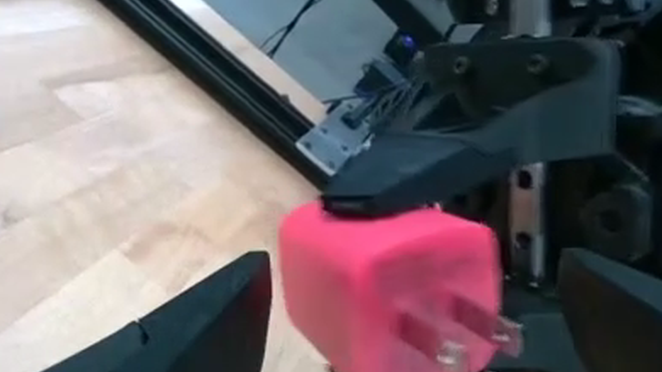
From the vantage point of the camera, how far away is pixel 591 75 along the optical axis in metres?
0.133

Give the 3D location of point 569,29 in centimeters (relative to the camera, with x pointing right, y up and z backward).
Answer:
(7.1, 4.6, -15.7)

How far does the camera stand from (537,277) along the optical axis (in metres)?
0.168

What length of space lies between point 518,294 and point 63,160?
328 mm

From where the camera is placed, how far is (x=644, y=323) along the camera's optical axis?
0.077 metres

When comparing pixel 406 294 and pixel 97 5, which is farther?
pixel 97 5

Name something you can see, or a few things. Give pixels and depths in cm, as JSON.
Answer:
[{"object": "adapter", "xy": [389, 298], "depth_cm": 10.5}]

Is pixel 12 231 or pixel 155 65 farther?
pixel 155 65

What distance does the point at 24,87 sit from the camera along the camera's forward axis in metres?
0.410

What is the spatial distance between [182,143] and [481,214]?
34.7 centimetres

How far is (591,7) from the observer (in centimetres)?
15.2

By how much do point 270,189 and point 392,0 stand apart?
1.861 ft

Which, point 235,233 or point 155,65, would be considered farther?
point 155,65

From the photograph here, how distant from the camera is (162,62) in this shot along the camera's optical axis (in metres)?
0.549

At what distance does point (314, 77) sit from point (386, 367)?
10.334 ft

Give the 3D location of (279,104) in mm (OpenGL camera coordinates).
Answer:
(-55, 89, -602)

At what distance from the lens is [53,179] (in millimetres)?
367

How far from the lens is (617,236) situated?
0.505 feet
